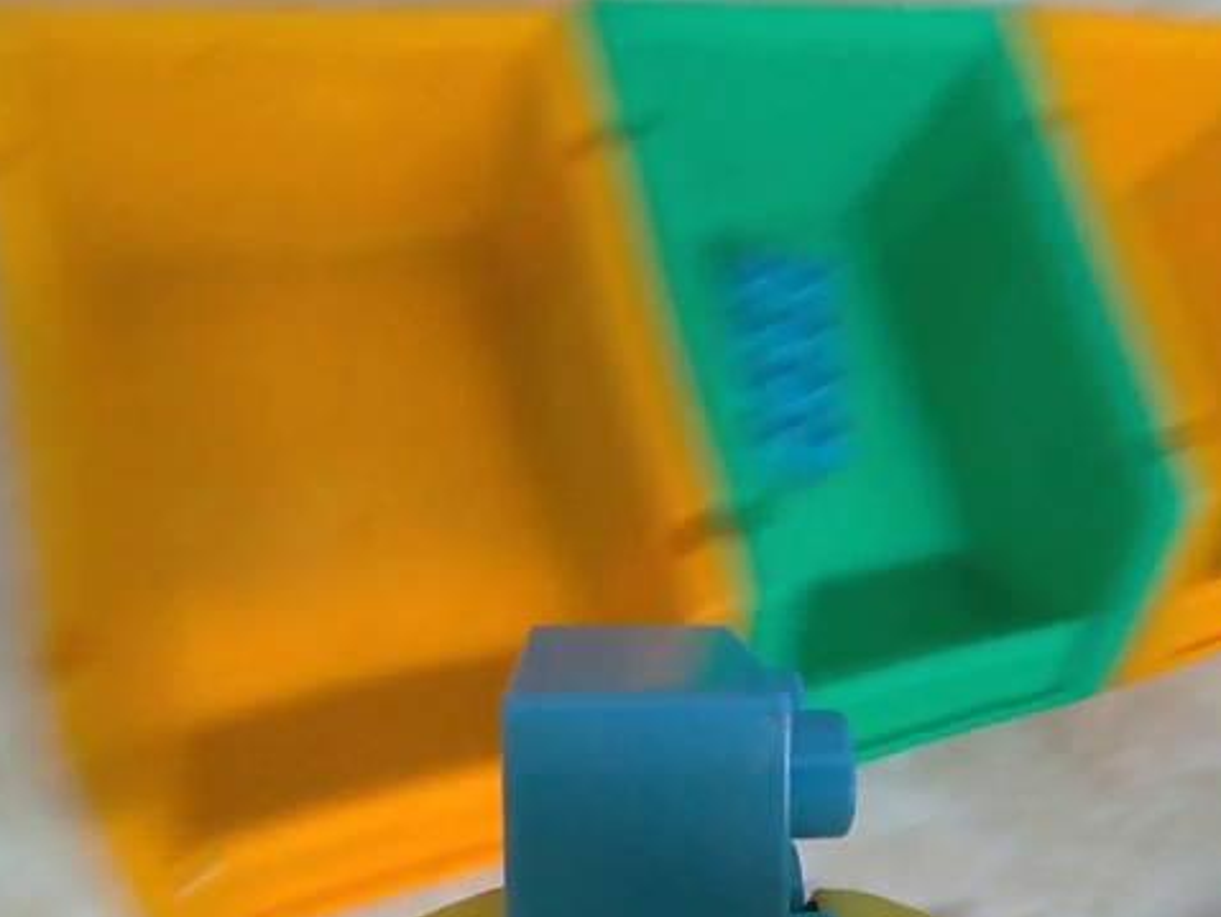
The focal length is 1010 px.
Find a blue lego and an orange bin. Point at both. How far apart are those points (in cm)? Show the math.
Blue lego: pixel (782, 295), depth ≈ 28.3 cm
Orange bin: pixel (353, 417), depth ≈ 25.9 cm
Offset across the image ≈ 12.0 cm
Depth offset = 28.3 - 25.9 = 2.4 cm
Total distance = √(offset across the image² + depth offset²) = √(12.0² + 2.4²) = 12.2 cm
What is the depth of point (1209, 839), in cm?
31.4
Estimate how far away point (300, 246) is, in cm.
26.5
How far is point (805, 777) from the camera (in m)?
0.067
